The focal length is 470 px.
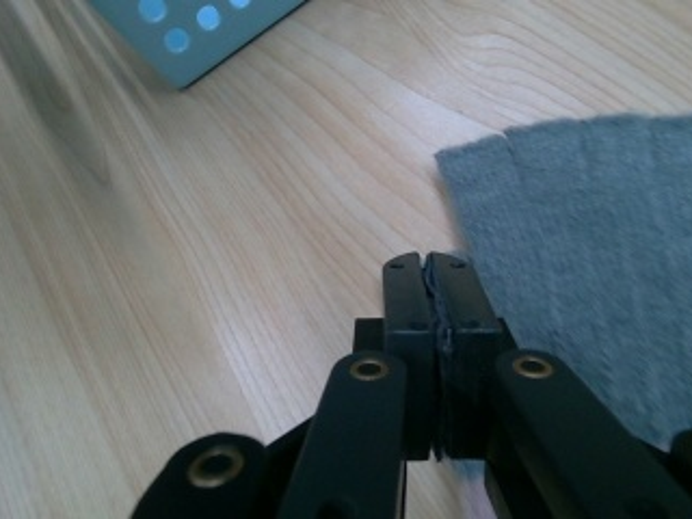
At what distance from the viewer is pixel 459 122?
16.9 cm

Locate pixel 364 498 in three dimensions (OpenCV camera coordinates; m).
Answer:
(0.002, 0.025, 0.049)

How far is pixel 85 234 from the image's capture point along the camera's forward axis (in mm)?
191

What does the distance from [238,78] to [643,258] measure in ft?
0.548

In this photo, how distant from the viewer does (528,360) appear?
0.236 feet

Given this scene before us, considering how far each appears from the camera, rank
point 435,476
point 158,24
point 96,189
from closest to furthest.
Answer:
point 435,476
point 158,24
point 96,189

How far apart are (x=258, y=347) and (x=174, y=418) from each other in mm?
36

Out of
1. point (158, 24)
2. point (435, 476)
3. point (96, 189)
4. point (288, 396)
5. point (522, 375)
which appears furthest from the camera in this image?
point (96, 189)

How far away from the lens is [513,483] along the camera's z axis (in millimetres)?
66

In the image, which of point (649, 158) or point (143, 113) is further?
point (143, 113)

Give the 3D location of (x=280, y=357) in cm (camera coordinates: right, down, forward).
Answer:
(-2.1, 3.2, 15.7)

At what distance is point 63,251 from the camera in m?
0.191

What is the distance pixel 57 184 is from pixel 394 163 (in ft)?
0.461

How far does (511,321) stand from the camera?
14.1cm

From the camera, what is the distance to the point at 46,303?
18.5 cm

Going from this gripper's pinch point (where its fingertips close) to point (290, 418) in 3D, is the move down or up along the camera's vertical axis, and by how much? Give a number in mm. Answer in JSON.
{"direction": "down", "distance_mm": 42}

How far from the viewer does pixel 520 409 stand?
2.41 inches

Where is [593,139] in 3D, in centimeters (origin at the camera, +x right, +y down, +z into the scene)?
(8.4, -4.1, 15.3)

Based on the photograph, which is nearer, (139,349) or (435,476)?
(435,476)

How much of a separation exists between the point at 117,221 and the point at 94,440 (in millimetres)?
80

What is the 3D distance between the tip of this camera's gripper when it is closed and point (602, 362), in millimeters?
65

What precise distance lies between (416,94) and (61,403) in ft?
0.554

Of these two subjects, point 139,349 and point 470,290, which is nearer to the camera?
point 470,290

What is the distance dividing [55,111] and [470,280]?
208mm

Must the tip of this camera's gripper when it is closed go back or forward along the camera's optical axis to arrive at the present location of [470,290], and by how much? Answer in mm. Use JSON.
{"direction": "back", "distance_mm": 23}

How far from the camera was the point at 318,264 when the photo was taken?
0.164 meters

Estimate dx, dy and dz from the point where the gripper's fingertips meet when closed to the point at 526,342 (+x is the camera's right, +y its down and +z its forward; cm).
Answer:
(3.7, 1.7, 2.7)
